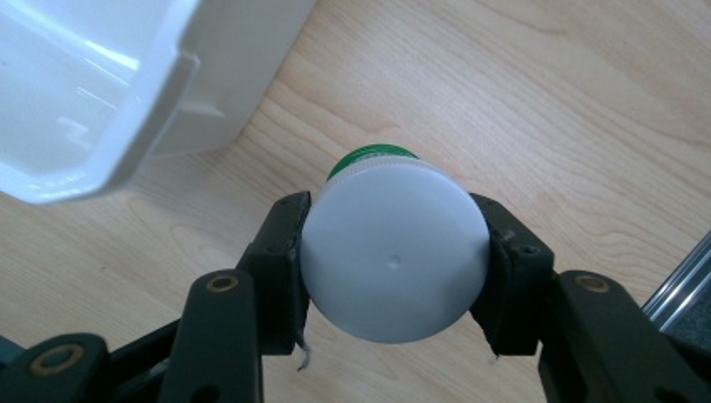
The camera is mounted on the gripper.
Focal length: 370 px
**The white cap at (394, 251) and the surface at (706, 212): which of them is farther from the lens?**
surface at (706, 212)

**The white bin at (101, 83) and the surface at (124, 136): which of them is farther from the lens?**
white bin at (101, 83)

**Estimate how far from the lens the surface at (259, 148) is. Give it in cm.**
21.2

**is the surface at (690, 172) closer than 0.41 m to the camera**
yes

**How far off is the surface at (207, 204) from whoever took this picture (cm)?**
21.8

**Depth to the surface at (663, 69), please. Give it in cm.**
20.5

